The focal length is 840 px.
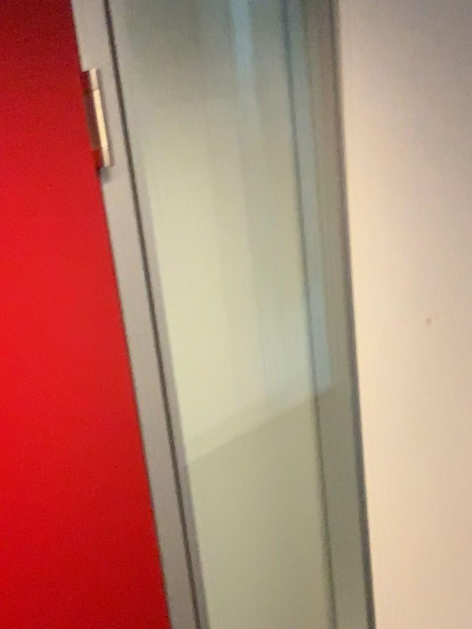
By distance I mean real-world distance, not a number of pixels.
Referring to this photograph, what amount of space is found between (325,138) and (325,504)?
0.73 meters

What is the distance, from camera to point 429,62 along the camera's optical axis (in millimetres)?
1641

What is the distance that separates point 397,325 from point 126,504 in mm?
711

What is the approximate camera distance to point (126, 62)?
3.80ft

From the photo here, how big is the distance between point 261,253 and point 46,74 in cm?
58

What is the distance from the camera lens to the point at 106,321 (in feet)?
3.90

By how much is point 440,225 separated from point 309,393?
0.45 meters

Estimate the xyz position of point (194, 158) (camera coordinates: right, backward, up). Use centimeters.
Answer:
(-7, -139, 25)

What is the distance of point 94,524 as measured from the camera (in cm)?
121

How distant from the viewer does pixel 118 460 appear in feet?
4.03

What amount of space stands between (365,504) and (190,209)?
2.38 feet

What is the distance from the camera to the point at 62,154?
109 cm

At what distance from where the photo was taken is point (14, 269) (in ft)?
3.51

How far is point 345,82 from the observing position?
147 centimetres

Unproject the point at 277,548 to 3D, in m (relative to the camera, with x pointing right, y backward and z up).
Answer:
(0.08, -1.69, -0.47)

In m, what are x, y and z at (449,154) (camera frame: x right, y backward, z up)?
(0.44, -1.74, 0.33)

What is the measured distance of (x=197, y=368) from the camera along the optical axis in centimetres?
144
